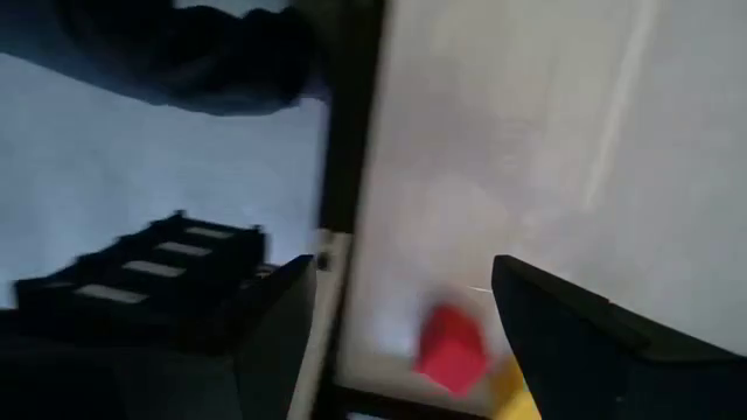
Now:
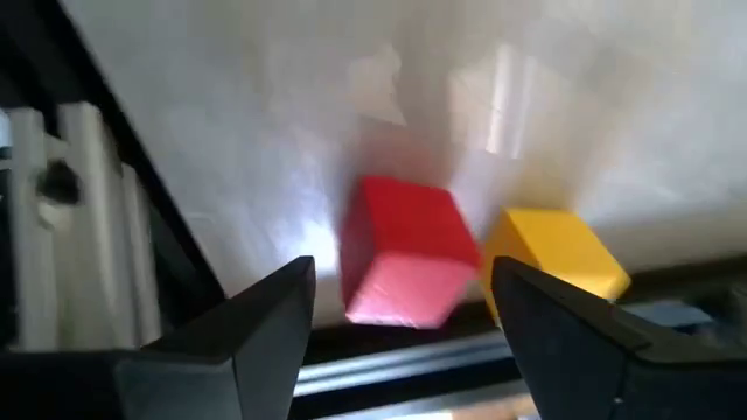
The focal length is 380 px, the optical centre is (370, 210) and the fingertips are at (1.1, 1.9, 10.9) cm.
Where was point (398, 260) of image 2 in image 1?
[452, 343]
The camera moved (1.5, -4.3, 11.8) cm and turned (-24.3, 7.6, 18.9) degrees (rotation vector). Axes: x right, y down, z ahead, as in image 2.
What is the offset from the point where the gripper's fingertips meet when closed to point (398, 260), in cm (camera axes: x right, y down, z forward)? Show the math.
Match in image 1: (452, 343)
Lens distortion: small
Without the rotation = (452, 343) rotated by (24.3, -7.6, -18.9) degrees = (409, 155)
Disparity in y = 155 − 260 = -105 px
Pixels from centre = 155 − 210 = -55 px
Depth = (focal length × move down − pixels from centre × move ahead) ÷ disparity = (380 × (-4.3) − (-55) × 11.8) ÷ (-105) = (-1634 − (-649)) ÷ (-105) = -985 ÷ (-105) = 9.4 cm
Right of the camera = (x − centre x) × depth ÷ focal length = (398 − 370) × 9.4 ÷ 380 = 0.7 cm
Down from the camera = (y − centre y) × depth ÷ focal length = (260 − 210) × 9.4 ÷ 380 = 1.2 cm
Offset = (right, down, depth) − fingertips = (0.7, 1.2, 9.4) − (1.1, 1.9, 10.9) = (-0.4, -0.7, -1.5) cm
Between the fingers? maybe
